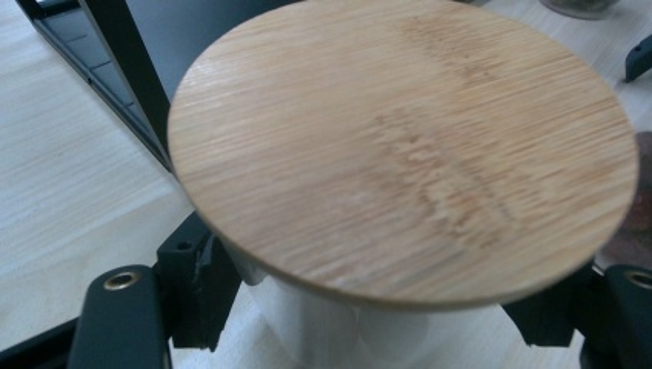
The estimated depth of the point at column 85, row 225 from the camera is 15.2 centimeters.
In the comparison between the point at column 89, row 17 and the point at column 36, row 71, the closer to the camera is the point at column 89, row 17.
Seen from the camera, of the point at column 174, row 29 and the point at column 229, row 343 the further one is the point at column 174, row 29.
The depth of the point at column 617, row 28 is 27.8 centimeters.
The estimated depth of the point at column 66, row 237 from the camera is 14.8 centimeters.
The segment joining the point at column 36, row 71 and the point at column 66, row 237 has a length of 14.3 centimeters.
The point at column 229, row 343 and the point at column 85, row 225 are 8.9 centimeters apart.
